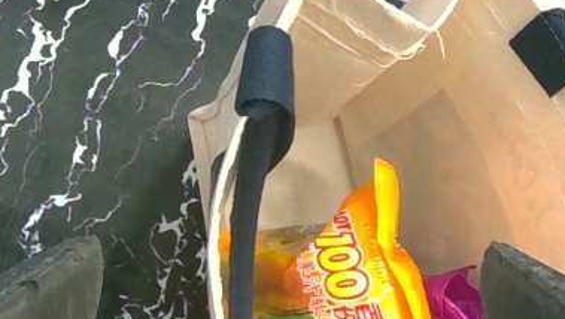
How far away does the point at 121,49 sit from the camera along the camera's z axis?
542 mm

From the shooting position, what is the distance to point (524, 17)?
33.7 cm

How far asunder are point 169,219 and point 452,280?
22.2 centimetres

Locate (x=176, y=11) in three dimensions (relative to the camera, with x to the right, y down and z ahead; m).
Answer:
(-0.092, -0.129, 0.569)

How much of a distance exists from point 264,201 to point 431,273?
0.142 metres

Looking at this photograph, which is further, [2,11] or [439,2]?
[2,11]

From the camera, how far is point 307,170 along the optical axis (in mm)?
540

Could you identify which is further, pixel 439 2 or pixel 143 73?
pixel 143 73

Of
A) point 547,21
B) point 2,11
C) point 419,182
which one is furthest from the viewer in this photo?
point 2,11

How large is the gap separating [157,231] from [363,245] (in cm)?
18.9

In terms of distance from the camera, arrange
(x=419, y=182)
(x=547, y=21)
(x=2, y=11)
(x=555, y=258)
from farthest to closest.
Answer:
1. (x=2, y=11)
2. (x=419, y=182)
3. (x=555, y=258)
4. (x=547, y=21)

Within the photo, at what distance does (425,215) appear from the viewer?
1.546 feet

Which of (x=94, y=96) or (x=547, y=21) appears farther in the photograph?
(x=94, y=96)

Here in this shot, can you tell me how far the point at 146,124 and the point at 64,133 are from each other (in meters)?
0.064

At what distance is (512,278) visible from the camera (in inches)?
5.03

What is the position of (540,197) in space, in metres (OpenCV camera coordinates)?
(0.151, 0.022, 0.373)

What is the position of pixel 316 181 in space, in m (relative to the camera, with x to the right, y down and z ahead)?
(0.029, 0.018, 0.540)

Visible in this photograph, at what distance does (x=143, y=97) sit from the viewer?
1.751ft

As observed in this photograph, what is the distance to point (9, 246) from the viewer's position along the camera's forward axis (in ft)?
1.526

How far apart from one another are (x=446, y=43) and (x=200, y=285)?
0.257m

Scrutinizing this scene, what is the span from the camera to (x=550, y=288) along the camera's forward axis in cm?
11.0

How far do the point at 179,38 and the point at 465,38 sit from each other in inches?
10.79

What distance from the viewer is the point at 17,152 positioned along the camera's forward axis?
0.488 metres
